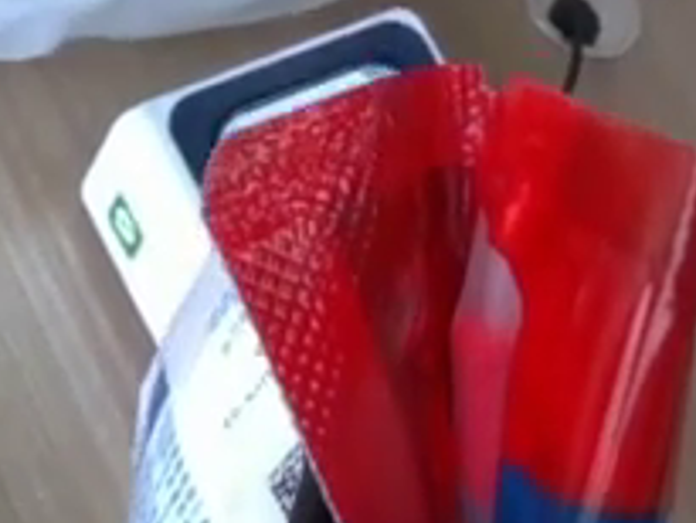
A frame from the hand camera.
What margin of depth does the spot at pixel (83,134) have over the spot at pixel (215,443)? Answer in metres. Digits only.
0.233
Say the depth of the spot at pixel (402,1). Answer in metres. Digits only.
0.461
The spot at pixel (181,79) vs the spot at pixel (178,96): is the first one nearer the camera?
no
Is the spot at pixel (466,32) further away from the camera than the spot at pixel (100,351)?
yes
